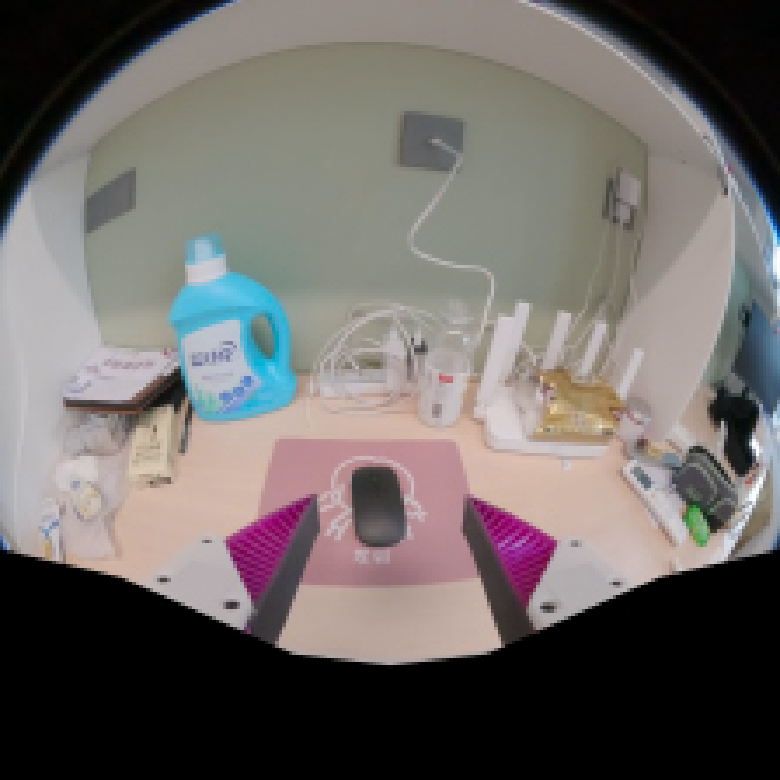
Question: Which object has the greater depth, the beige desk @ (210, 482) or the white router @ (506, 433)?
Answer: white router

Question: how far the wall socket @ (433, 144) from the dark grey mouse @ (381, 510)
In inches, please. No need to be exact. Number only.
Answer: 19

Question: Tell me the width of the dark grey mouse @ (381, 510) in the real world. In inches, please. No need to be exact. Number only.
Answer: 2

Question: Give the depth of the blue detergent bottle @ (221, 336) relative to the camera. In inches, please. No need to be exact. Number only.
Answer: 14

